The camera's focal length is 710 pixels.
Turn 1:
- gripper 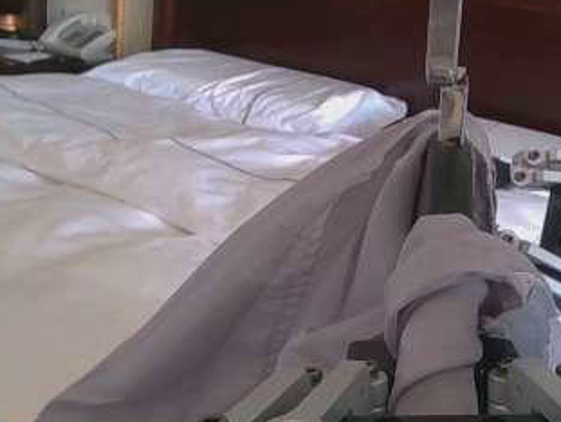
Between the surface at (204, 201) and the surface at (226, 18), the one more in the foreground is the surface at (204, 201).
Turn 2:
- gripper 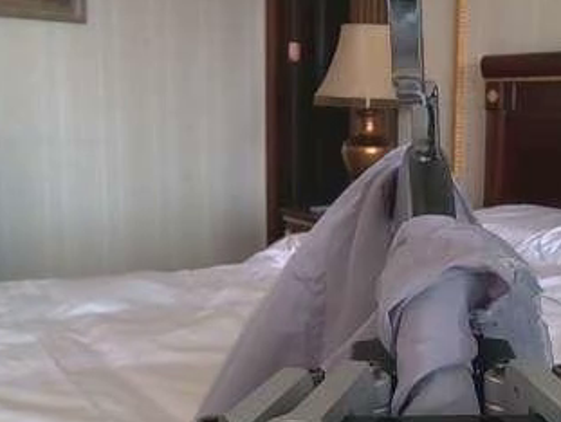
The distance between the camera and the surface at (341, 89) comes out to 2.79 meters.
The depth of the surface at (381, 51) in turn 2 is 2.62 meters.
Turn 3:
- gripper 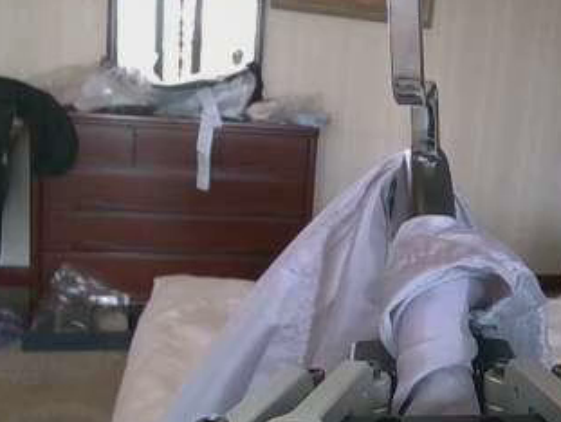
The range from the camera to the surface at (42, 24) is 3.41 meters.
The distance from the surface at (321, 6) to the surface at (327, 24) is 0.09 meters.
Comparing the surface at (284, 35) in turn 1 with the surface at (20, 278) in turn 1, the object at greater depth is the surface at (284, 35) in turn 1.
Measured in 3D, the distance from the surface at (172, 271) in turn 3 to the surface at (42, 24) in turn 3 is 1.29 meters.
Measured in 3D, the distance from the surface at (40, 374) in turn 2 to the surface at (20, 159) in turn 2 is 2.60 meters.
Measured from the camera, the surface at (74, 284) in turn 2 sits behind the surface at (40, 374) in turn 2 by 0.53 meters.
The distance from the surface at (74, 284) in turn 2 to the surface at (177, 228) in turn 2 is 2.31 meters.
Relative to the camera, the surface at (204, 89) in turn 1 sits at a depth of 1.92 meters.
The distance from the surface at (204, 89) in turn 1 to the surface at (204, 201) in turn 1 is 0.85 meters.
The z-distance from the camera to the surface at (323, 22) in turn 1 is 2.11 meters.
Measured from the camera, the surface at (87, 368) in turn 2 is 1.17 meters away.
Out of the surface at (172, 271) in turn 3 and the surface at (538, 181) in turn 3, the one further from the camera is the surface at (538, 181) in turn 3.
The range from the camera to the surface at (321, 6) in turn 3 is 3.49 meters.
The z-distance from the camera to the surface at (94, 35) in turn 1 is 2.46 meters.
